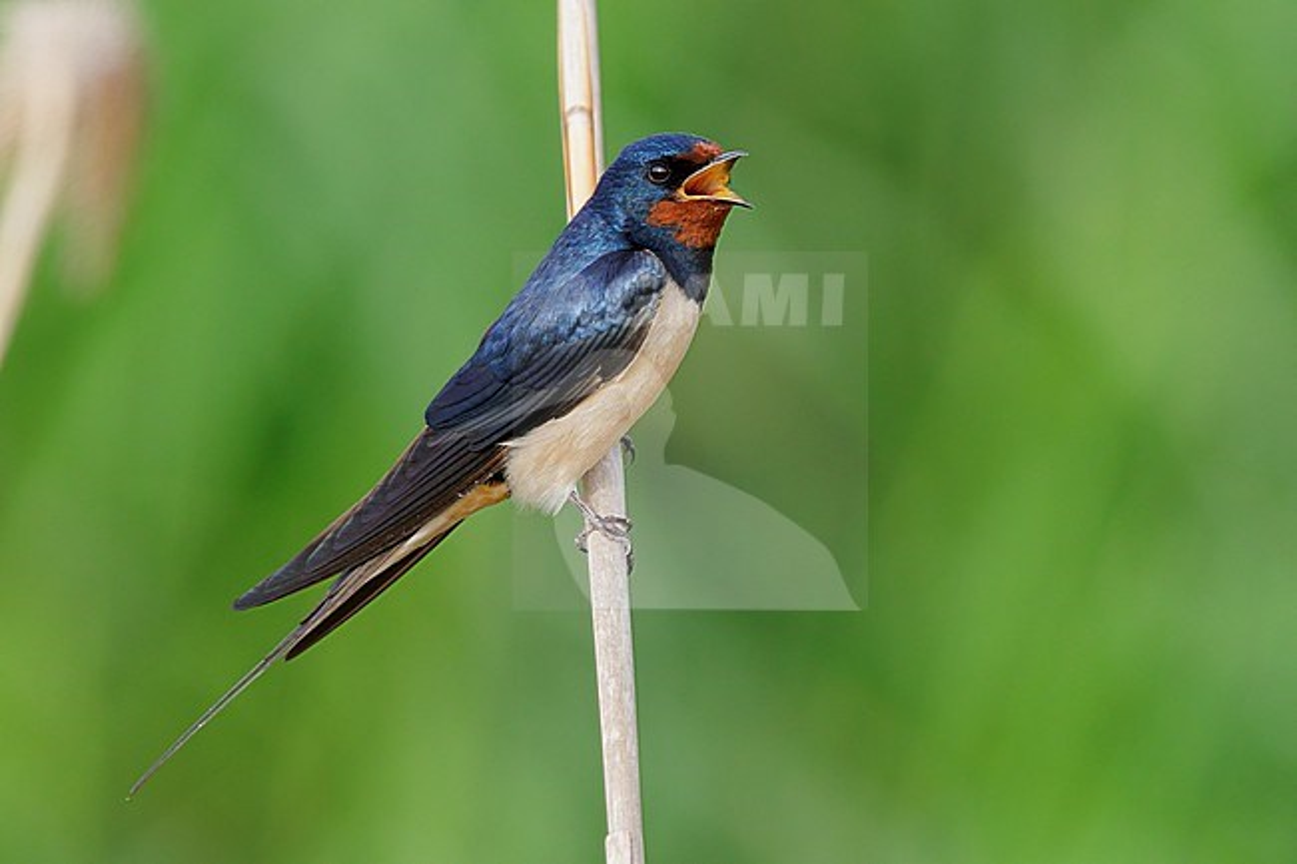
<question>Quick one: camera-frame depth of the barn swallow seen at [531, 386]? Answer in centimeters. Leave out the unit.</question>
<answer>44.2</answer>
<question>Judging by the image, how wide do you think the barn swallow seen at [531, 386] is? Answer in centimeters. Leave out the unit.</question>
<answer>4.1</answer>
